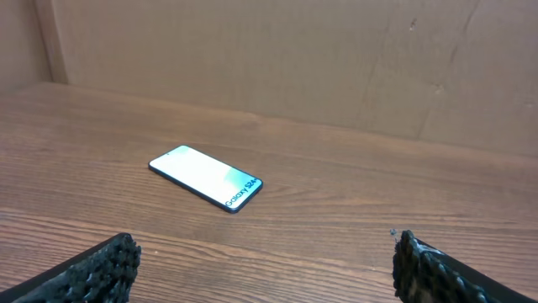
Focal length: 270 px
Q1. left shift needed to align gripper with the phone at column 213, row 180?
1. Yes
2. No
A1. 1

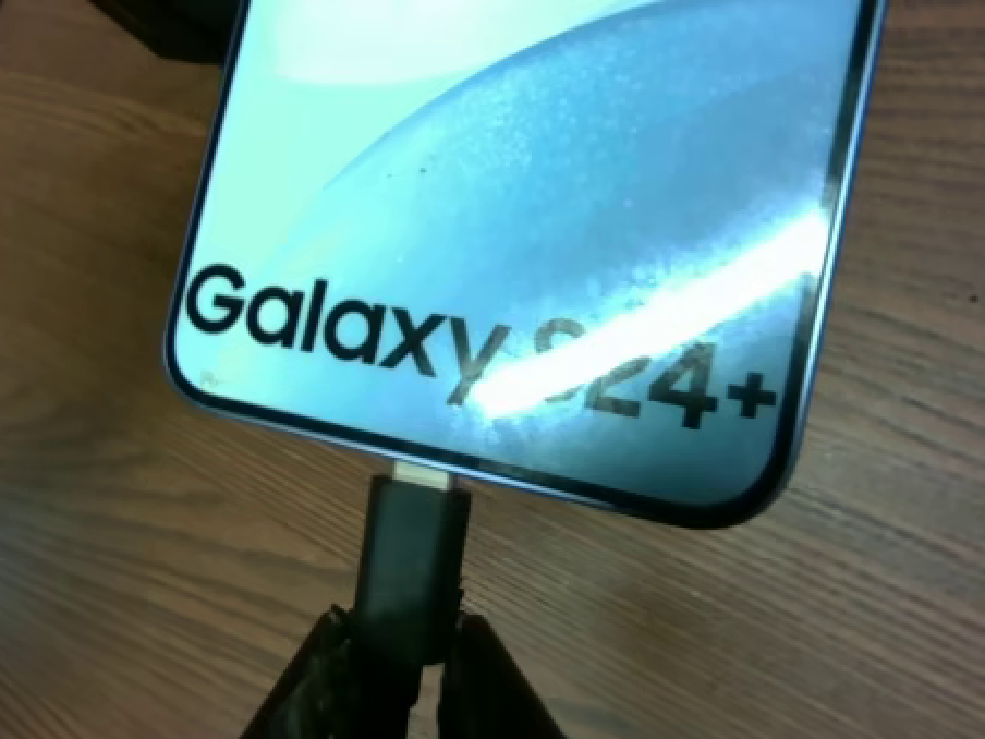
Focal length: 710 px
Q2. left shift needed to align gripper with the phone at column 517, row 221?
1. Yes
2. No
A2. 2

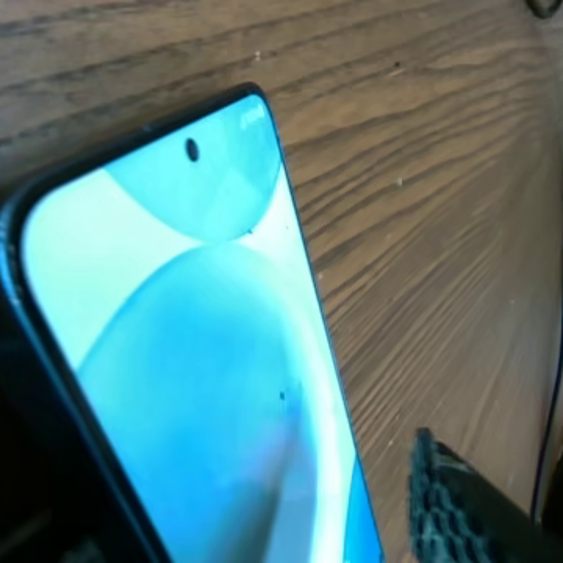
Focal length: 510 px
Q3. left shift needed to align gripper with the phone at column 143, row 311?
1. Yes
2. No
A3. 1

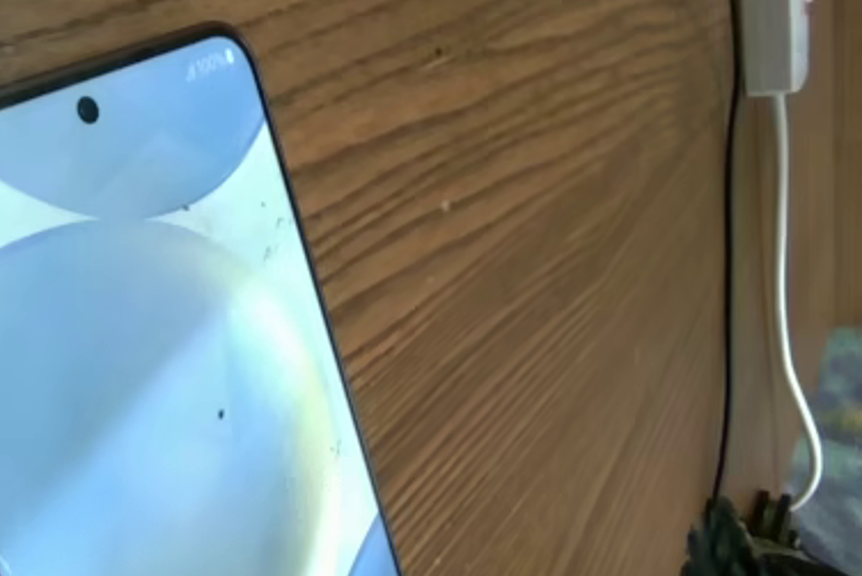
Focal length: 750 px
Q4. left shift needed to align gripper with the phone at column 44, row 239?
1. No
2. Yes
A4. 2

